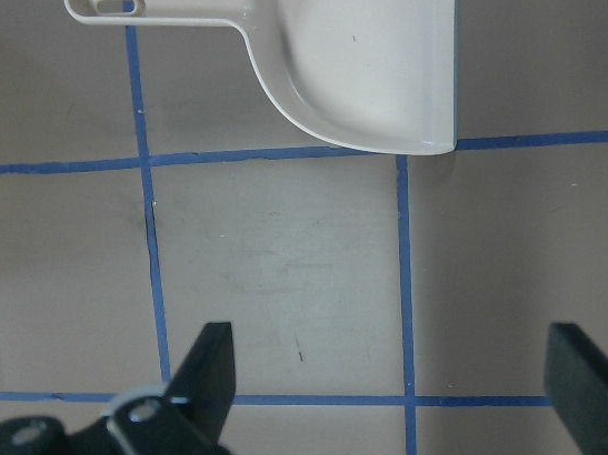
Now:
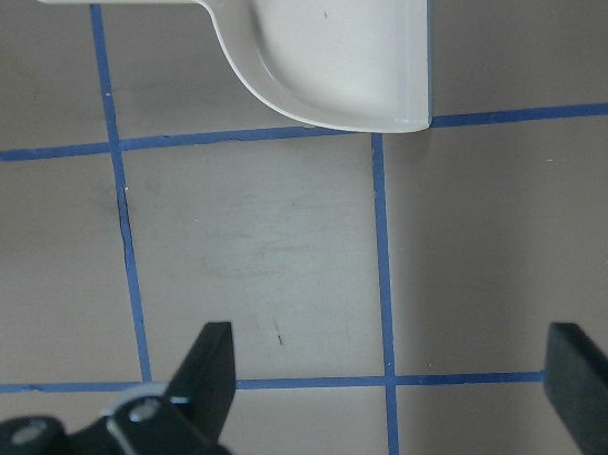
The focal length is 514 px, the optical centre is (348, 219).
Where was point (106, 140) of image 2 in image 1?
[136, 155]
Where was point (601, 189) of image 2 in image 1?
out of view
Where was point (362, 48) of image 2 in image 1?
[390, 71]
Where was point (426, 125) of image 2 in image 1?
[451, 148]
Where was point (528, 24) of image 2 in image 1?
[554, 51]
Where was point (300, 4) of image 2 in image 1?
[330, 28]
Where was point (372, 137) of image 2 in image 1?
[397, 158]
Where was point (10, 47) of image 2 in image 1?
[47, 63]
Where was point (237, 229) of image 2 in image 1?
[261, 245]
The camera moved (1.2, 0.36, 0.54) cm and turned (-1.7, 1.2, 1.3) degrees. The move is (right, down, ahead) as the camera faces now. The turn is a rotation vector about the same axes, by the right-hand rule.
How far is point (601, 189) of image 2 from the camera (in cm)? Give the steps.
Match in image 1: out of view, so can't triangulate
Depth by eye ≈ 44.8 cm
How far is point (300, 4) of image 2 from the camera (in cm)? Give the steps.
Match in image 1: (330, 28)
Lens distortion: small
With the camera's turn undone = (330, 28) rotated by (1.7, -1.2, -1.3) degrees = (314, 11)
Disparity in x = 314 - 300 = 14 px
Pixels from centre = 314 - 348 = -34 px
Depth = (focal length × move right - pixels from centre × move ahead) / disparity = (514 × 1.2 - (-34) × 0.54) / 14 = (616.8 - (-18.36)) / 14 = 635.16 / 14 = 45.4 cm
